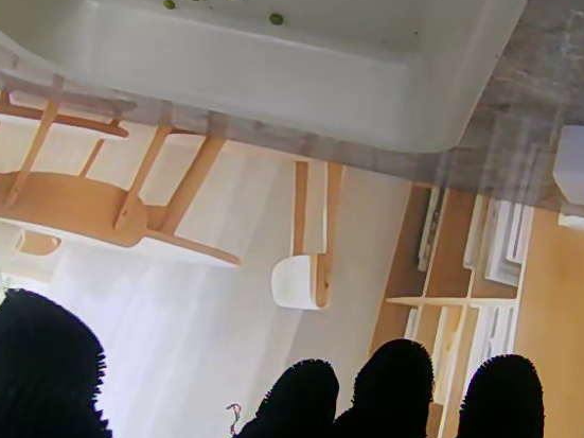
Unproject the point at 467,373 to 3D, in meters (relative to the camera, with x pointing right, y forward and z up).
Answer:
(0.142, 0.449, -0.124)

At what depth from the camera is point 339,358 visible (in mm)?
466

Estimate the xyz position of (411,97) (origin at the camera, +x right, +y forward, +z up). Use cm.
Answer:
(5.8, 28.2, 5.8)

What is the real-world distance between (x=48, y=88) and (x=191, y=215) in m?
0.174

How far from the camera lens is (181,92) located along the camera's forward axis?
1.021ft

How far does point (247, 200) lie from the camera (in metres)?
0.536

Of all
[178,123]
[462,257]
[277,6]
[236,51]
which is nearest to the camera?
[277,6]

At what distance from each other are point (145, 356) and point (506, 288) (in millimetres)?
308

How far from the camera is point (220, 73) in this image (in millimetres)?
305

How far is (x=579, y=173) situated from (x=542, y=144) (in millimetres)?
54

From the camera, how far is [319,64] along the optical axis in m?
0.294

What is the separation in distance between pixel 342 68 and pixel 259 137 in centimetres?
23.6

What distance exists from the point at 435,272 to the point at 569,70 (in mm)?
252

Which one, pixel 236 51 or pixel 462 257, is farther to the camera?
pixel 462 257

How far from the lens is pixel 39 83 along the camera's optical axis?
0.542m

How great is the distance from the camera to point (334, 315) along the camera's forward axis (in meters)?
0.482

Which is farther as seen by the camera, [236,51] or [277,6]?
[236,51]

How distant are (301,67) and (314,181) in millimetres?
246

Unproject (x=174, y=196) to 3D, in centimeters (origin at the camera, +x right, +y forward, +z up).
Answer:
(-10.7, 54.5, 1.9)

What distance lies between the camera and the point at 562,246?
1.599 ft

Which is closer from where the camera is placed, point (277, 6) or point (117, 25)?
point (277, 6)

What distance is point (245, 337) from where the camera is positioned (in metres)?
0.482

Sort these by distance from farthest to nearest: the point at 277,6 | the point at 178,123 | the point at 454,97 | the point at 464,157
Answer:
the point at 178,123 → the point at 464,157 → the point at 277,6 → the point at 454,97
